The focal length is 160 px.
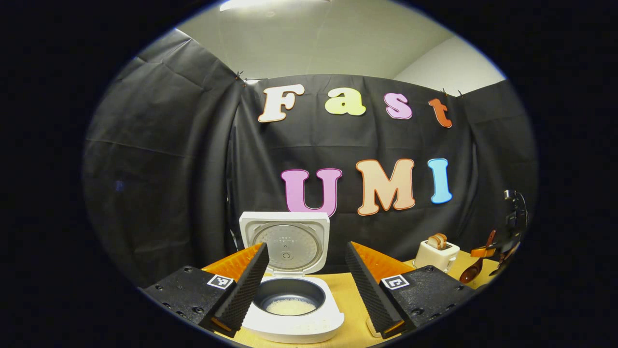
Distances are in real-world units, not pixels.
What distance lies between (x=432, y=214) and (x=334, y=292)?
73.1 cm

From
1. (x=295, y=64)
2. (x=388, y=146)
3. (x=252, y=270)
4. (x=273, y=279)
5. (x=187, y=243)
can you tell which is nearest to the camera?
(x=252, y=270)

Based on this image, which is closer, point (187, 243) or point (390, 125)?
point (187, 243)

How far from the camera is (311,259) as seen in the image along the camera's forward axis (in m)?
0.383

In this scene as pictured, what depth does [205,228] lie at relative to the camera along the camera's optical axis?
22.37 inches

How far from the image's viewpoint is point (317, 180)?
0.782m

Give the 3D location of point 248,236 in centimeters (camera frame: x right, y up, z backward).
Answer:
(-16.0, -18.6, -36.7)

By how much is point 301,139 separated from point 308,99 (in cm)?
31.9

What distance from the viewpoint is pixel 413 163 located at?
2.391 feet

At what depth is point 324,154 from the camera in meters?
0.785

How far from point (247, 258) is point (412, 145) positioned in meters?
0.960

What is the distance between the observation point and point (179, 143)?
0.444 meters

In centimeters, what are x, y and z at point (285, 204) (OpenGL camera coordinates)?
(-12.1, -16.8, -79.1)

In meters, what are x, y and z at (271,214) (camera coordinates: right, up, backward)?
(-0.094, -0.112, -0.374)

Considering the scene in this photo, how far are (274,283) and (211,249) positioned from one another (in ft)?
1.421

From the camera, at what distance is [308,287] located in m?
0.327

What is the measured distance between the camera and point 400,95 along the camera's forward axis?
2.585 feet

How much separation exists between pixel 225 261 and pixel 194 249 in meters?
0.623

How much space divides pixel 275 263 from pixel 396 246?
0.688 m

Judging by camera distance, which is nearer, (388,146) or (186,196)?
(186,196)

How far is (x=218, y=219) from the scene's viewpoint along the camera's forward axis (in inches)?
25.33

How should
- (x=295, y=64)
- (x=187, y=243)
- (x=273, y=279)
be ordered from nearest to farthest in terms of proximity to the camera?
(x=273, y=279), (x=187, y=243), (x=295, y=64)

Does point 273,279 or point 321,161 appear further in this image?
point 321,161
